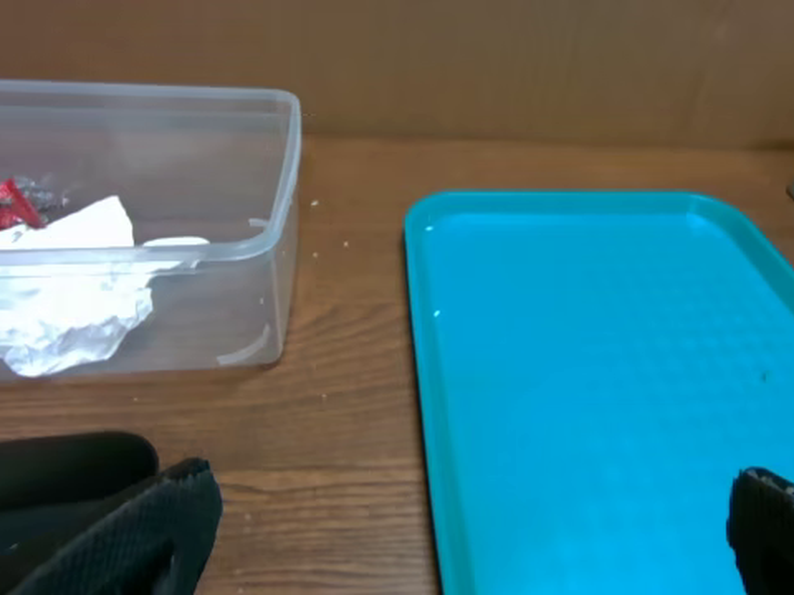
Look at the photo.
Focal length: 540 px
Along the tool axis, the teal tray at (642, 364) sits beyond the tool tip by 9 inches.
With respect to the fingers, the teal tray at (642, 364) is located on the right.
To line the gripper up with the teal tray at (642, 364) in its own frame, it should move 4 inches to the right and 5 inches down.
